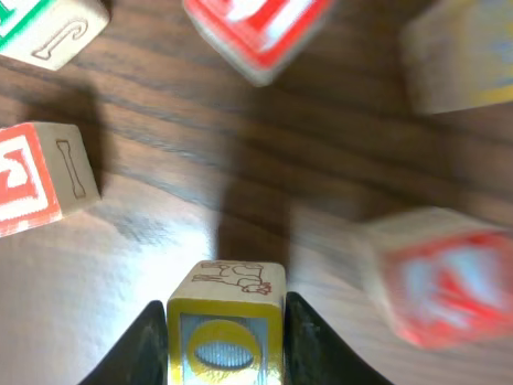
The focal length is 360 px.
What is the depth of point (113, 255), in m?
0.14
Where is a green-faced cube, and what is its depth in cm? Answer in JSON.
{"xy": [36, 31], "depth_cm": 10.5}
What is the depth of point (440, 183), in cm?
12.2
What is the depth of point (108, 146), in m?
0.14
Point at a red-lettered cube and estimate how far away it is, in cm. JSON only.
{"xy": [441, 285], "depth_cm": 9.8}
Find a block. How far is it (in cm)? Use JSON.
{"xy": [24, 170], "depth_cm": 10.8}
